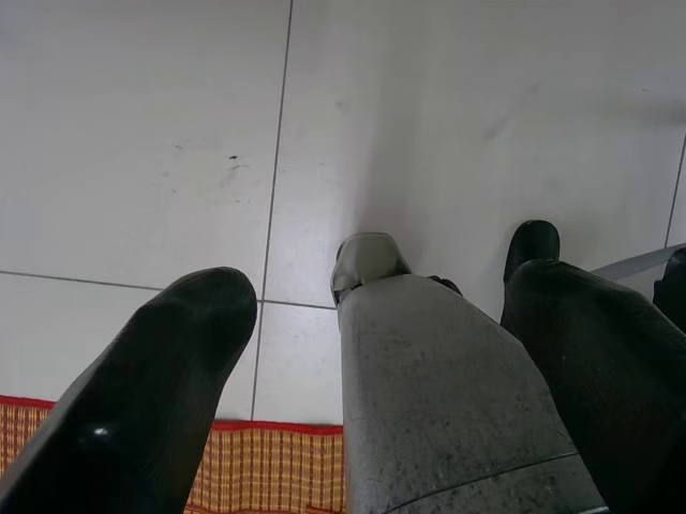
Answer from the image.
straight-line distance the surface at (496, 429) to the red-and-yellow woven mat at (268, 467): 66.4 centimeters
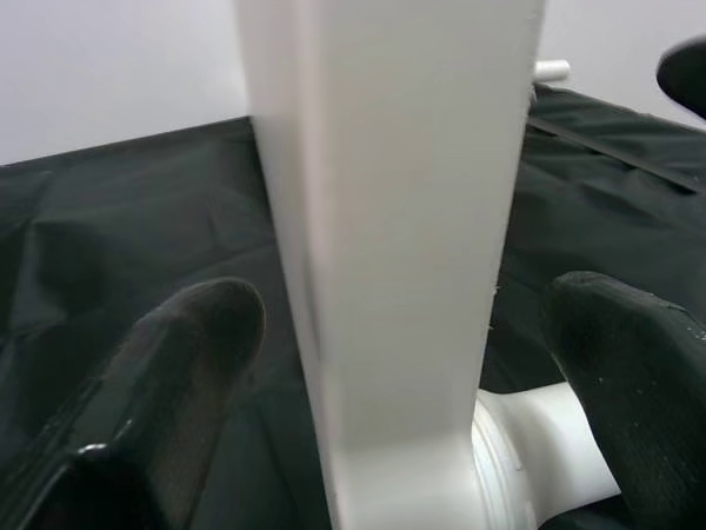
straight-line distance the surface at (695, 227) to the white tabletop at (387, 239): 29.6 centimeters
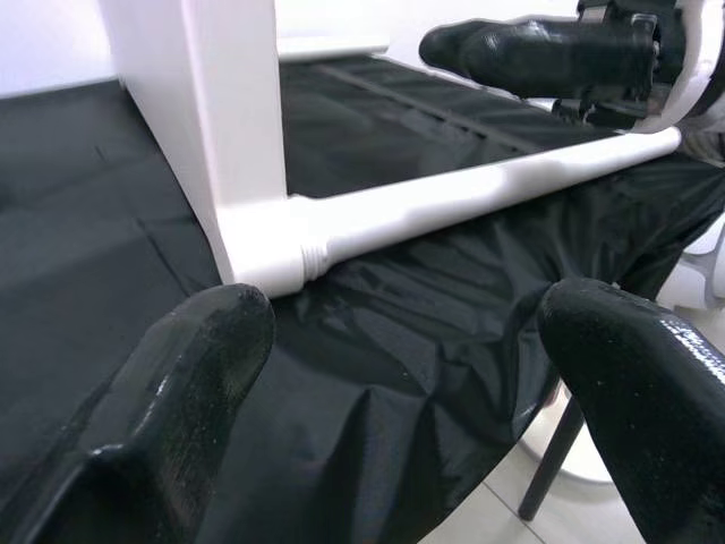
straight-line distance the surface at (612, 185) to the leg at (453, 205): 16.9 centimeters
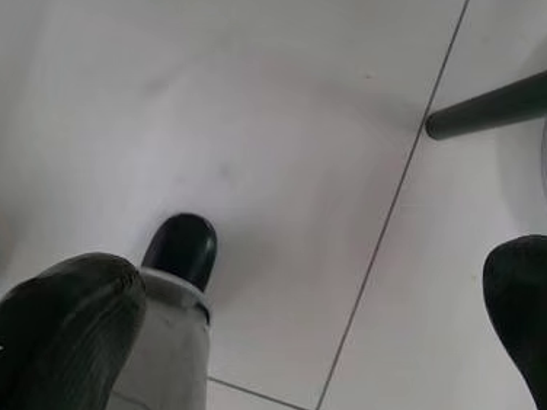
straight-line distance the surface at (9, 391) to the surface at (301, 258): 57.6 centimeters
